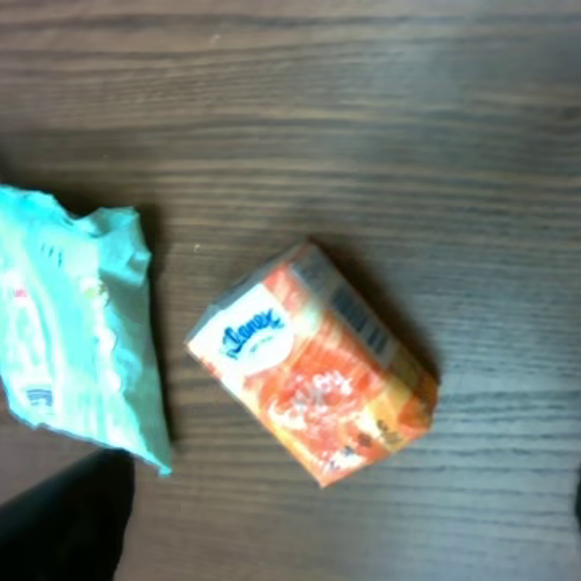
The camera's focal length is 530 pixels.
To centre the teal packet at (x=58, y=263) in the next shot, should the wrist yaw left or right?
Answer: left
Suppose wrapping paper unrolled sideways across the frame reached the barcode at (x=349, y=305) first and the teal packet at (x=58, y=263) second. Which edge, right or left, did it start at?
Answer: right
